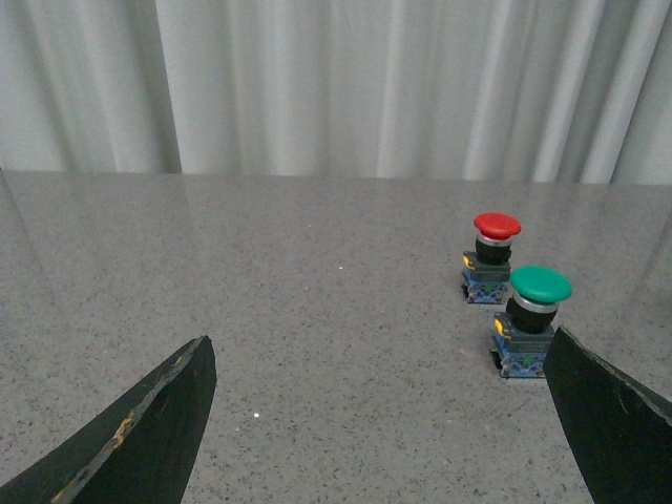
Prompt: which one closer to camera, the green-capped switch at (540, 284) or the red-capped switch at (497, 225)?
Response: green-capped switch

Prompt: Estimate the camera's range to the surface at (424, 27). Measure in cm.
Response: 58.2

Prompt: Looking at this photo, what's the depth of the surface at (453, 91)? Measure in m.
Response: 0.626

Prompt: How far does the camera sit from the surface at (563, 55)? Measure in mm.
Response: 587

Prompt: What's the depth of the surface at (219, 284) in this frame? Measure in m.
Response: 0.404

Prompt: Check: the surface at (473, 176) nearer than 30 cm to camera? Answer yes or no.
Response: No

